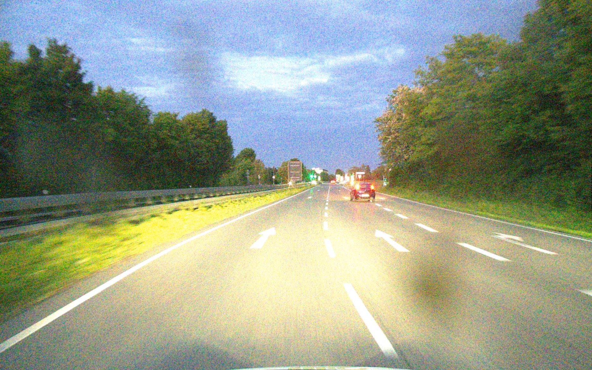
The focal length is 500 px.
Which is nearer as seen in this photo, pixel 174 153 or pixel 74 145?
pixel 74 145

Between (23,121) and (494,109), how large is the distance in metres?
28.3

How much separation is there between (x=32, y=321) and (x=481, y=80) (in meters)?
48.7

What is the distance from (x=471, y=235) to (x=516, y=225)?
4.35 metres

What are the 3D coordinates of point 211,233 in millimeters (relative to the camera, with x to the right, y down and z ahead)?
(-2547, 1396, 14138)

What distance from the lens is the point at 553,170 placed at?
1097 inches

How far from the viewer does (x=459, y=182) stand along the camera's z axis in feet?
144

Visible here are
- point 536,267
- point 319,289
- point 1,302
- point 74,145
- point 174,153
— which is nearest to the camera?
point 1,302

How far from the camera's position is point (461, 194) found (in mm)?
43774

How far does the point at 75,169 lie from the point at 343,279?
3545 cm

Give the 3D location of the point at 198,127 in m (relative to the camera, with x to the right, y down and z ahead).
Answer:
(-15.15, -7.70, 73.34)

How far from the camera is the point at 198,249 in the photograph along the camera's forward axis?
11.0 meters

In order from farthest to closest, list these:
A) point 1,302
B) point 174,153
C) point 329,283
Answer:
point 174,153, point 329,283, point 1,302

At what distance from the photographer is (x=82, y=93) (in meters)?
35.6

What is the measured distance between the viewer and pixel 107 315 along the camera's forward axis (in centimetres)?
562

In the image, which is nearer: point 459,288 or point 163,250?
point 459,288

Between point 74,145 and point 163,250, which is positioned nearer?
point 163,250

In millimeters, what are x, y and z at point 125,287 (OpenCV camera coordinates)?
(-2492, 1426, 7055)

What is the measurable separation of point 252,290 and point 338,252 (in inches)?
167

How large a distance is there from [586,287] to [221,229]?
10.3 m

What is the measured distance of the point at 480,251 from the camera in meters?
11.4

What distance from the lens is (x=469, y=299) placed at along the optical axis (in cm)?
661

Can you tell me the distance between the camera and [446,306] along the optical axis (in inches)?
246
